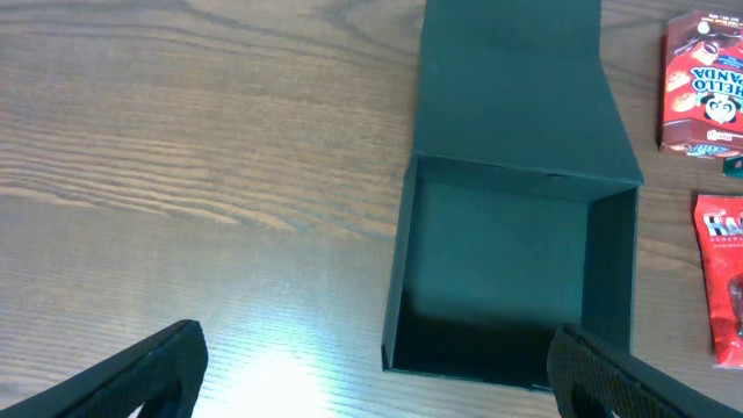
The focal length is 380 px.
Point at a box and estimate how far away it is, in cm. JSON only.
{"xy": [514, 261], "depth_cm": 39.0}
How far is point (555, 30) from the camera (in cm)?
42.6
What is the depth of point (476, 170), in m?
0.34
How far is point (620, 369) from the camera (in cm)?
6.9
